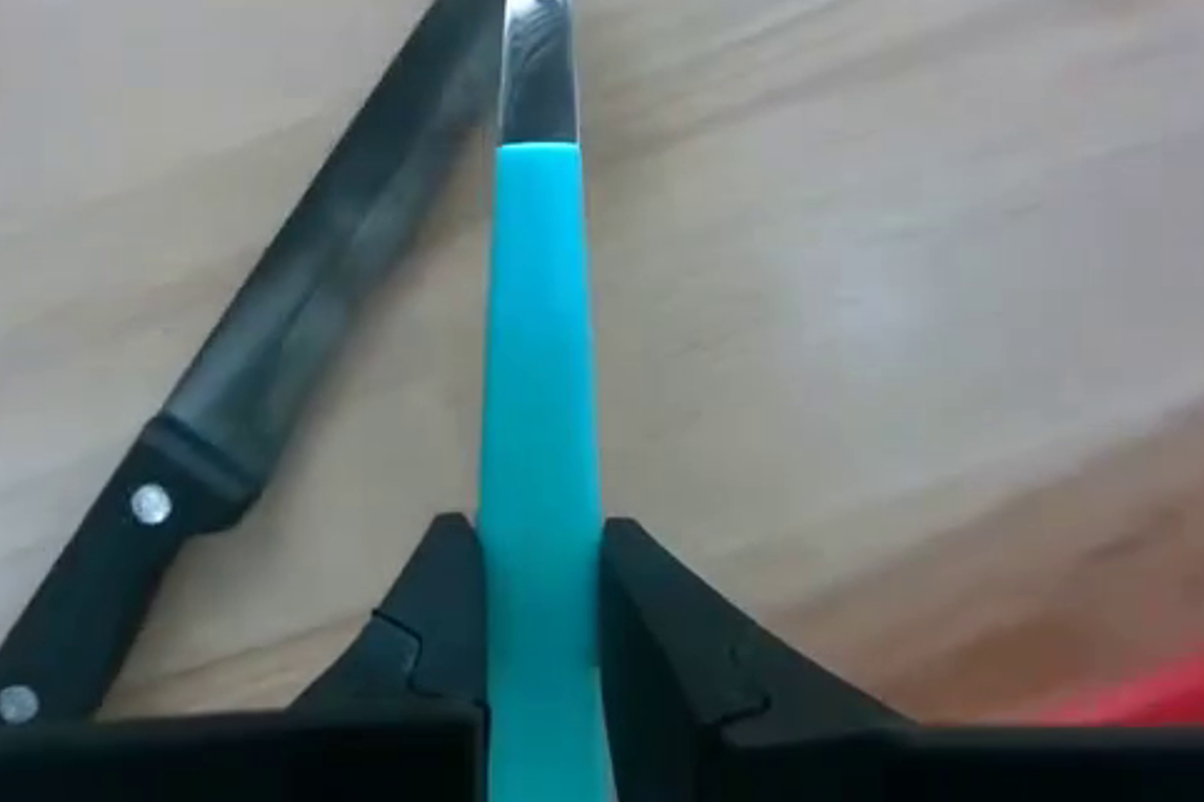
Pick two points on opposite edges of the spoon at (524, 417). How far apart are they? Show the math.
Real size ≈ 1.3 cm
Edges: (482, 419), (594, 416)
Size in pixels = √((594 - 482)² + (419 - 416)²) = 112 px
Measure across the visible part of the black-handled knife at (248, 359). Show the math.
Real size ≈ 1.8 cm
Edges: (210, 334), (308, 400)
Size in pixels = √((308 - 210)² + (400 - 334)²) = 118 px
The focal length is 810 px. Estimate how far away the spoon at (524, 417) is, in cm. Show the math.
Depth = focal length · real size / size in pixels = 810 · 1.3 / 112 = 9.4 cm
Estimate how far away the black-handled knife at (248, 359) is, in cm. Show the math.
Depth = focal length · real size / size in pixels = 810 · 1.8 / 118 = 12.4 cm
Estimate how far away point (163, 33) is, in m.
0.123
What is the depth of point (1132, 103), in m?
0.125
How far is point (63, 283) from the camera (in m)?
0.129
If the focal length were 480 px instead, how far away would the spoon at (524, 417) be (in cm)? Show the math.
Depth = focal length · real size / size in pixels = 480 · 1.3 / 112 = 5.6 cm
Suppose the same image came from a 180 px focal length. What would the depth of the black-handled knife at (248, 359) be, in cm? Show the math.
Depth = focal length · real size / size in pixels = 180 · 1.8 / 118 = 2.7 cm
